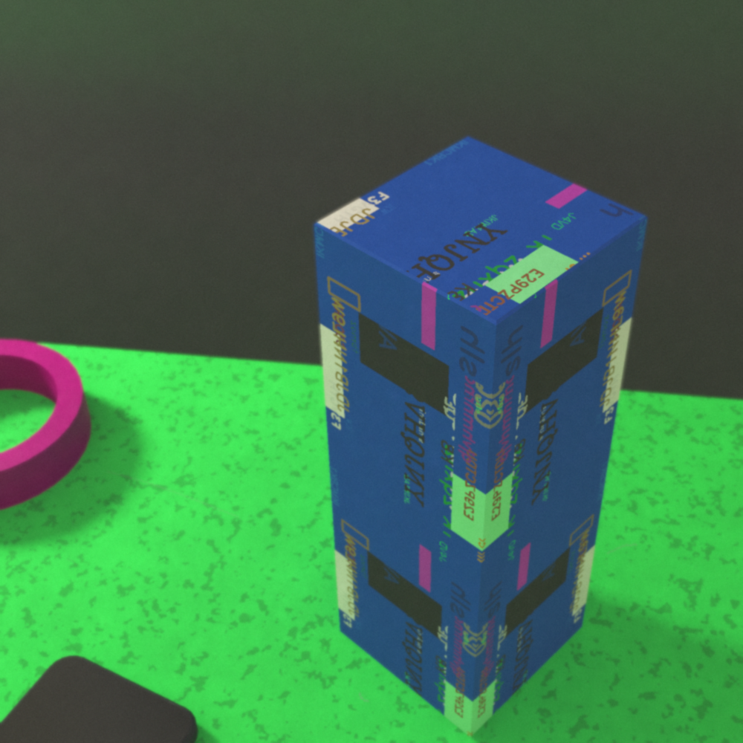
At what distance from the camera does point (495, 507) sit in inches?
14.51

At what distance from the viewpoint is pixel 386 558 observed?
42.6 cm

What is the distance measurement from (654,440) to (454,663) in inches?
7.62

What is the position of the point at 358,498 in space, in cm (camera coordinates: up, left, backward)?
(-4.6, 0.5, -41.9)

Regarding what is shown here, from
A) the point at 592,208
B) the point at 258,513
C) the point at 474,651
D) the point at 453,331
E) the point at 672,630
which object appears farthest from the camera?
the point at 258,513

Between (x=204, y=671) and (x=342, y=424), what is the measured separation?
0.141 m

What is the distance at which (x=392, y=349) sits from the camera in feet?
1.169

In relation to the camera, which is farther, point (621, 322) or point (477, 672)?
point (477, 672)

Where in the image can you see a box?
[471, 414]

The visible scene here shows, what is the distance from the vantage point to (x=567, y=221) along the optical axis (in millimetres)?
350

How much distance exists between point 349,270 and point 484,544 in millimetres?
100

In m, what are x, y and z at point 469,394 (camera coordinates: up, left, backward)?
(-0.007, -0.029, -0.339)

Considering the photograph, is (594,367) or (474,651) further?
(474,651)

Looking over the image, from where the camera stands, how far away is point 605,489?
54.7 cm

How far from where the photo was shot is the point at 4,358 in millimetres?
595

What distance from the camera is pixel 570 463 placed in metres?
0.397

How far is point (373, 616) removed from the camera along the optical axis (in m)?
0.458

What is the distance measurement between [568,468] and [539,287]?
9.3 cm
